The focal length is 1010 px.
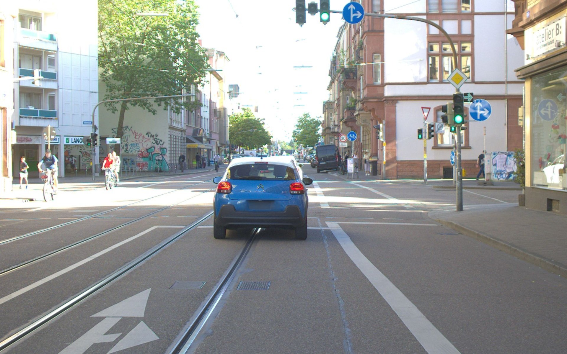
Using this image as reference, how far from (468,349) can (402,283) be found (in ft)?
13.4

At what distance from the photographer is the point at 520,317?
31.4ft

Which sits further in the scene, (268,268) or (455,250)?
(455,250)

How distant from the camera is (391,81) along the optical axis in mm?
61277

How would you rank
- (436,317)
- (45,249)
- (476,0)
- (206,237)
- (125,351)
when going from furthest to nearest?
1. (476,0)
2. (206,237)
3. (45,249)
4. (436,317)
5. (125,351)

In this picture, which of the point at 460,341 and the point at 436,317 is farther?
the point at 436,317

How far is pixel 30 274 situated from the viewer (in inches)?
507

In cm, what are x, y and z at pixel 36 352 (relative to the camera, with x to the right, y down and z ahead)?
(-192, 140, 794)

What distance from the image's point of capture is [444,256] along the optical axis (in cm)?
1543

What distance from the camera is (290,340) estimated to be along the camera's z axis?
8.24m

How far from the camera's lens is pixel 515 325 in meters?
9.12

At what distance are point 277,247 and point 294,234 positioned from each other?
8.53ft

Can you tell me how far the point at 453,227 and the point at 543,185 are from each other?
12.4 feet

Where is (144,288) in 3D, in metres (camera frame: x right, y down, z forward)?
(-1.55, 1.29, 11.46)

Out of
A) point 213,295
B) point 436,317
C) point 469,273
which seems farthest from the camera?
point 469,273

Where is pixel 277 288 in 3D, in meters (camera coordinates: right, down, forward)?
(-0.04, 1.30, 11.52)

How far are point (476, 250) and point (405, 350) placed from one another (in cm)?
900

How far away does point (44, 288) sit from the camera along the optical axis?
11448mm

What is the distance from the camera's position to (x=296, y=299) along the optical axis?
10613 millimetres

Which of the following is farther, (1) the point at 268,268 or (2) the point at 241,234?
(2) the point at 241,234

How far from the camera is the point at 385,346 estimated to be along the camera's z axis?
8.02 metres

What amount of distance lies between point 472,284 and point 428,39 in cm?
4869

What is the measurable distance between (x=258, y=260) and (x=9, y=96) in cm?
2936
